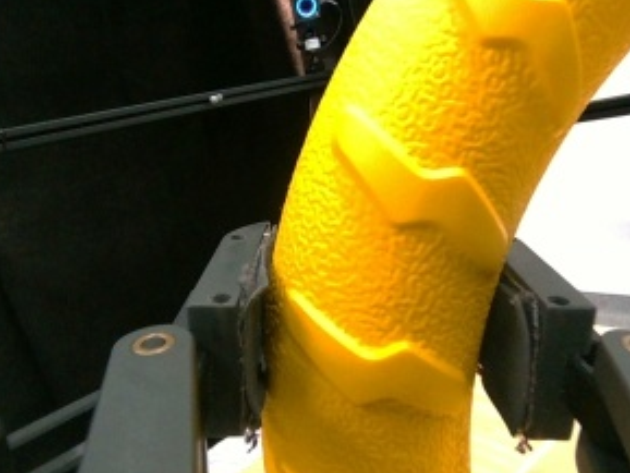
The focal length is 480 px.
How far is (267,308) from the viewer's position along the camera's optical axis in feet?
0.278

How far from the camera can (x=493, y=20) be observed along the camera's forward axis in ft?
0.201

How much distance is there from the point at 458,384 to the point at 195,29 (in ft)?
4.162

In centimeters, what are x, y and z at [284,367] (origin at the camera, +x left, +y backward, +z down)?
(0.5, -8.2, 2.3)

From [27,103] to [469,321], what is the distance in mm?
1099

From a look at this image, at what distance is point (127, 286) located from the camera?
3.622 ft

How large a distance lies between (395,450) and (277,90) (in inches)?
47.90

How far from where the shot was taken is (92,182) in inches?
41.55

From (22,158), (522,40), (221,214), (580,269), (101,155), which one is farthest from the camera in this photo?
(580,269)

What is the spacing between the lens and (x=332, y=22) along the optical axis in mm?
1340

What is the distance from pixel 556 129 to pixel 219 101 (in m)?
1.112

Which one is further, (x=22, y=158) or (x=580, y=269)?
(x=580, y=269)

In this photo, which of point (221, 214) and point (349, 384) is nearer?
point (349, 384)

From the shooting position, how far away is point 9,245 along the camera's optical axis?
0.970 metres

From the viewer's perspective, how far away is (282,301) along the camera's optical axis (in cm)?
8.1

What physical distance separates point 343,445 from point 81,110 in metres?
1.111

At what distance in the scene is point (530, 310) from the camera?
2.89 inches

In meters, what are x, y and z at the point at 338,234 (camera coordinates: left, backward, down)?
(-0.004, -0.073, 0.000)

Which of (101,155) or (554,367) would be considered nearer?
(554,367)

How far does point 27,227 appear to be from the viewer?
987 mm

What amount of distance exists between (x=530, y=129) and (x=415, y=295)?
29 mm

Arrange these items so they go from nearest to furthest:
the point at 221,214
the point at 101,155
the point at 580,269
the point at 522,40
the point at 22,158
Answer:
the point at 522,40
the point at 22,158
the point at 101,155
the point at 221,214
the point at 580,269

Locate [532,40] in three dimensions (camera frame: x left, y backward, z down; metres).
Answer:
(-0.029, -0.062, -0.026)
